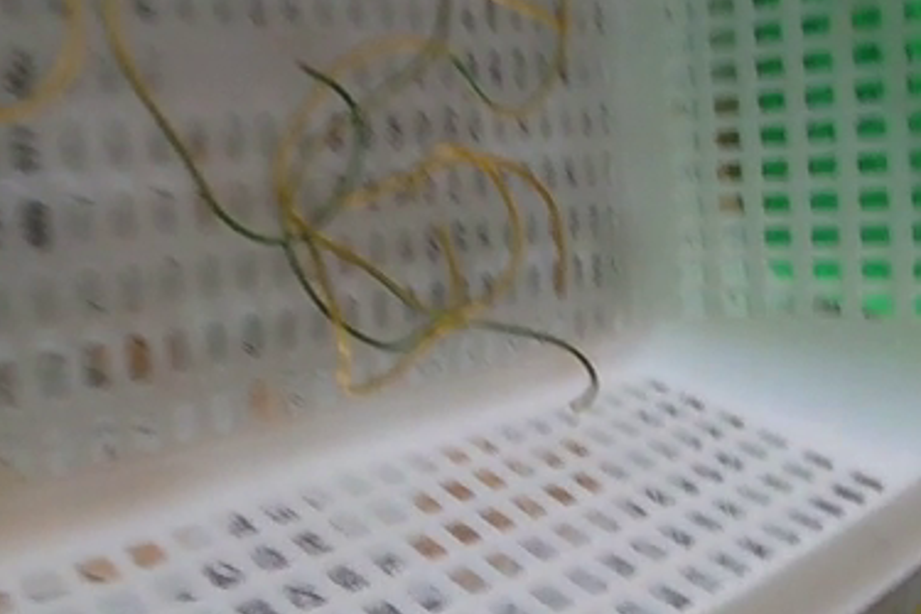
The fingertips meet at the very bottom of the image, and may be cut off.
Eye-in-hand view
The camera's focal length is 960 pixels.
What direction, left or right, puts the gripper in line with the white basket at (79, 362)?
left
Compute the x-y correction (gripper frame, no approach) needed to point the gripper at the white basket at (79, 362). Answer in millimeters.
left 77mm, then down 41mm
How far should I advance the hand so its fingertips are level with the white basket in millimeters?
approx. 108mm
